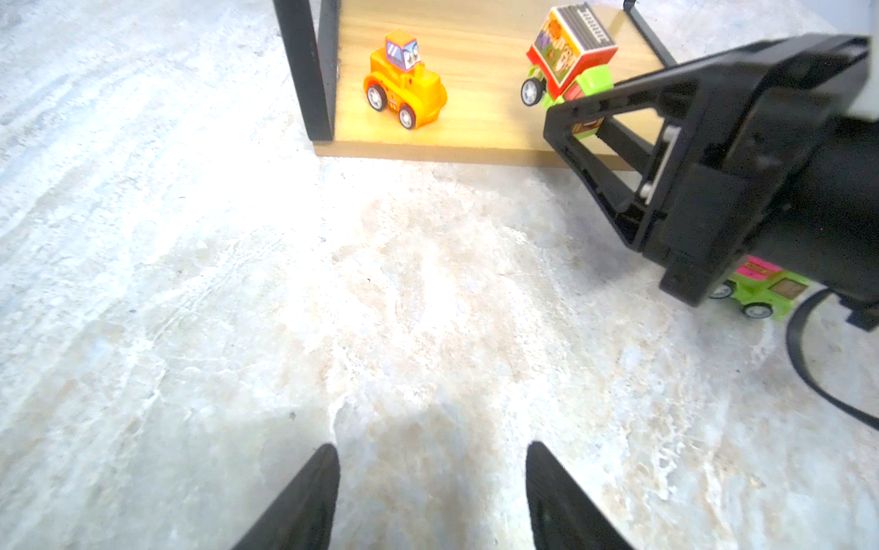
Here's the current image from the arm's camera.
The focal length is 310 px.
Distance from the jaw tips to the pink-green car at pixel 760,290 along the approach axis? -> about 72 millimetres
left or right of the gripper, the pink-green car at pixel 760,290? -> right
